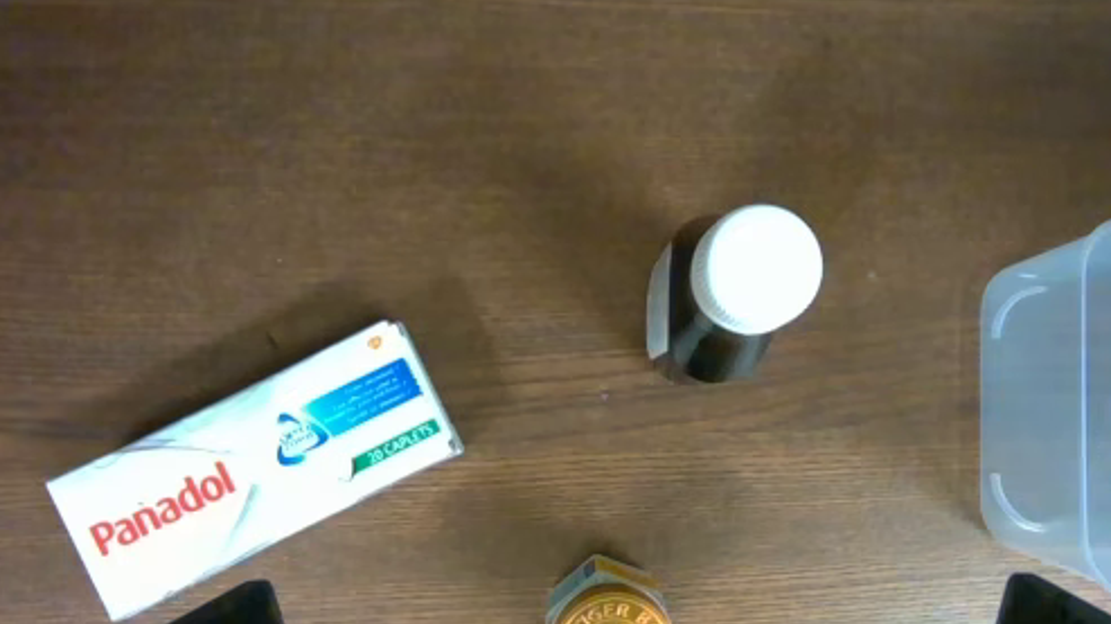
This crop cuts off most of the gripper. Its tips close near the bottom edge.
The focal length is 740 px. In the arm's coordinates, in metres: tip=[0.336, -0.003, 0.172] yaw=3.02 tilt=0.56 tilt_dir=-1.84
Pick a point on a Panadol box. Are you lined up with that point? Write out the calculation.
Panadol box: at (251, 469)
Spot straight below the gripper: (600, 493)
Offset right in the image ~ -0.114 m
Offset up in the image ~ 0.009 m
Image right, in the arm's axes = (cos(yaw), sin(yaw)) = (cos(3.02), sin(3.02)) = (-0.993, 0.121)
Image up, in the arm's axes = (-sin(yaw), cos(yaw)) = (-0.121, -0.993)
Move = offset right * image right + offset up * image up = -0.114 * (-0.993, 0.121) + 0.009 * (-0.121, -0.993) = (0.112, -0.023) m
New position = tip + move = (0.336, -0.003) + (0.112, -0.023) = (0.448, -0.026) m
Distance to move = sqrt(0.112**2 + (-0.023)**2) = 0.114 m
Lined up (within 0.02 m)? 0.114 >= 0.02, so no
